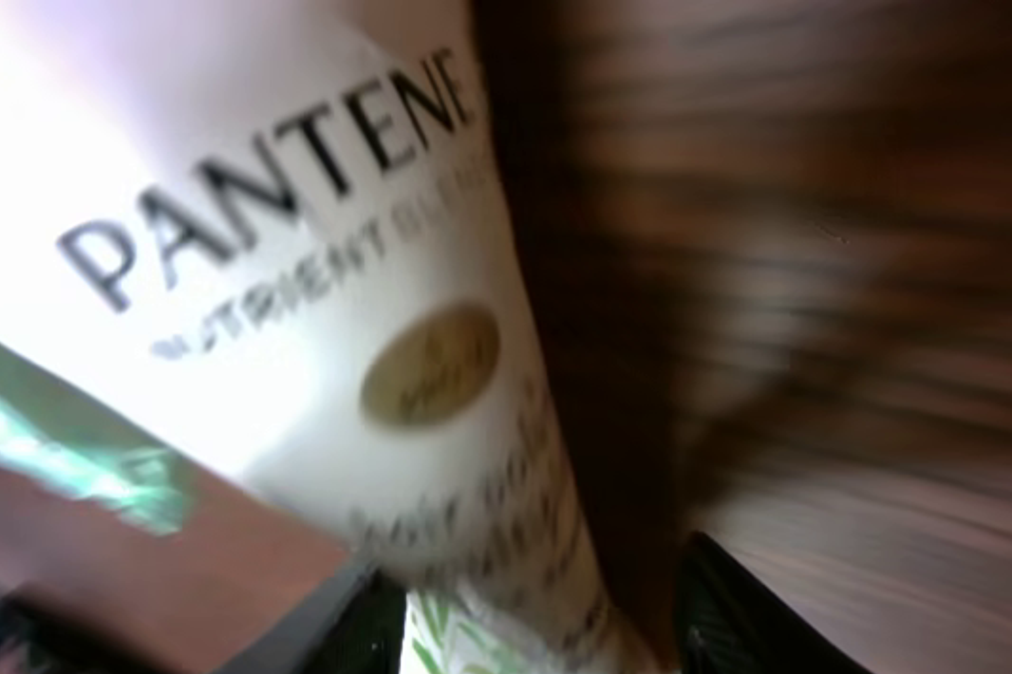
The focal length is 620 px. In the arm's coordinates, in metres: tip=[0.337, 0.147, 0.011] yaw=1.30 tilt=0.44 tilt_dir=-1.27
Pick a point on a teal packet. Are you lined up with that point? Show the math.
Teal packet: pixel (21, 420)
Spot straight below the gripper: (539, 564)
Gap right in the image ≈ -0.119 m
Gap up in the image ≈ -0.009 m (measured parallel to the ground, though from here the point appears above the landing spot)
Image right, in the arm's axes = (cos(yaw), sin(yaw)) = (cos(1.30), sin(1.30)) = (0.267, 0.964)
Image up, in the arm's axes = (-sin(yaw), cos(yaw)) = (-0.964, 0.267)
Move = gap right × image right + gap up × image up = -0.119 × (0.267, 0.964) + (-0.009) × (-0.964, 0.267) = (-0.023, -0.117) m
Target = tip + move = (0.337, 0.147) + (-0.023, -0.117) = (0.314, 0.030) m
Length of the move = √((-0.023)² + (-0.117)²) = 0.119 m
Lined up (within 0.02 m)? 0.119 ≥ 0.02, so no
